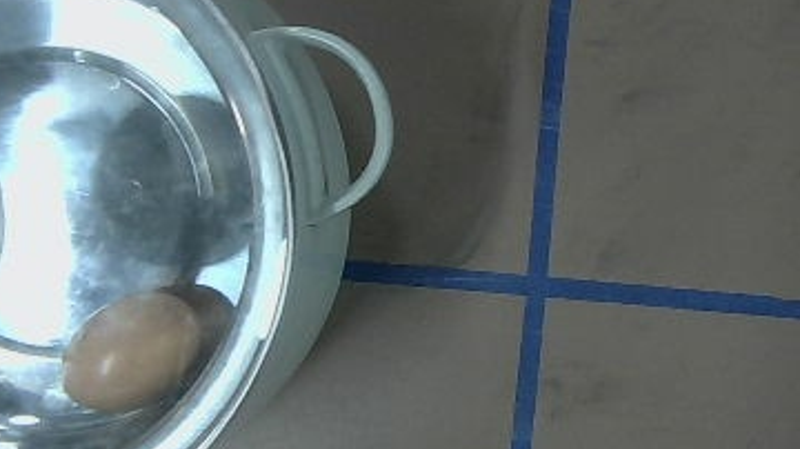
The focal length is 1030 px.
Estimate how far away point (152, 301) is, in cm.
41.7
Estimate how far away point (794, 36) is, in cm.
50.0
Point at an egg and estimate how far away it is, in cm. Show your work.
Pixel: (136, 350)
Endpoints: (105, 307), (159, 397)
Size in pixels = √((159 − 105)² + (397 − 307)²) = 105 px
Actual size ≈ 4.3 cm
Distance = focal length × actual size / size in pixels = 1030 × 4.3 / 105 = 42.2 cm
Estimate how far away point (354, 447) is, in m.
0.495
